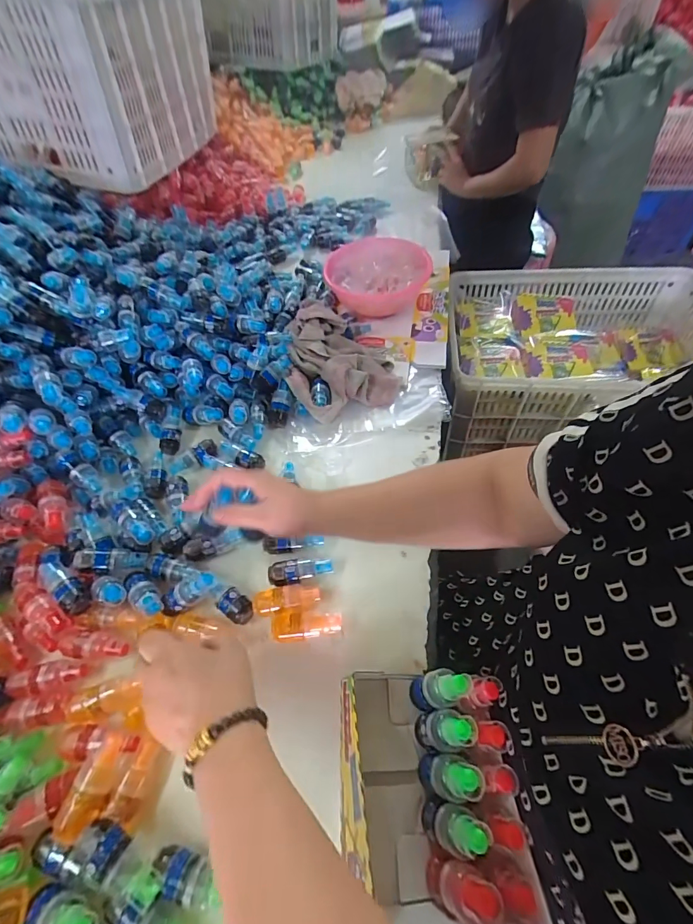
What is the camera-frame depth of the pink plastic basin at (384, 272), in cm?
82.7
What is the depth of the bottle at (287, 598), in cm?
46.5
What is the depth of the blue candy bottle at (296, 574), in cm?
48.5
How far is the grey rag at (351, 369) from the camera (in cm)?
68.9
